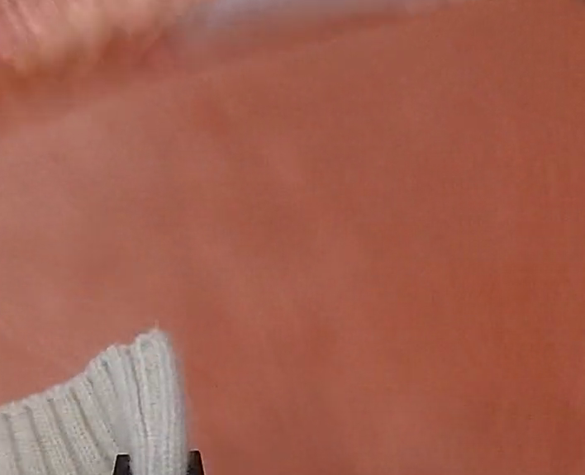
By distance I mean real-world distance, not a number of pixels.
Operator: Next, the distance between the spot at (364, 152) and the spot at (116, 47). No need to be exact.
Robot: Straight line: 55 cm.
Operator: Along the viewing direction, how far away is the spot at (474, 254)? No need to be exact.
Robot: Looks like 33 cm.
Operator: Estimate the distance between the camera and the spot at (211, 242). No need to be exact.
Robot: 38 cm.
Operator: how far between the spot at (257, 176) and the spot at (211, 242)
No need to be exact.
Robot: ~9 cm
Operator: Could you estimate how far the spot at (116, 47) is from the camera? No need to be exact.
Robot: Around 79 cm.
